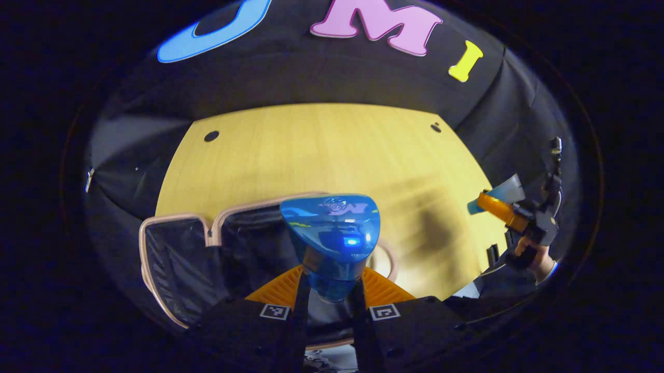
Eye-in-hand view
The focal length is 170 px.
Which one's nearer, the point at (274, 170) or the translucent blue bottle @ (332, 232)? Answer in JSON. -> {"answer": "translucent blue bottle @ (332, 232)"}
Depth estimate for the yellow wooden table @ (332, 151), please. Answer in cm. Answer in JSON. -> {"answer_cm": 41.6}
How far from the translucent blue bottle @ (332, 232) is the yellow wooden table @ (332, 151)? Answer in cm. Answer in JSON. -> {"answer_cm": 37.6}
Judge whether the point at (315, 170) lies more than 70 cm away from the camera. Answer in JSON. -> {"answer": false}
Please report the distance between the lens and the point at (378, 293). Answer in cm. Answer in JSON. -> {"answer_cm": 8.0}
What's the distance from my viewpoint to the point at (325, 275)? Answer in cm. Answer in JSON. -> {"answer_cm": 8.0}
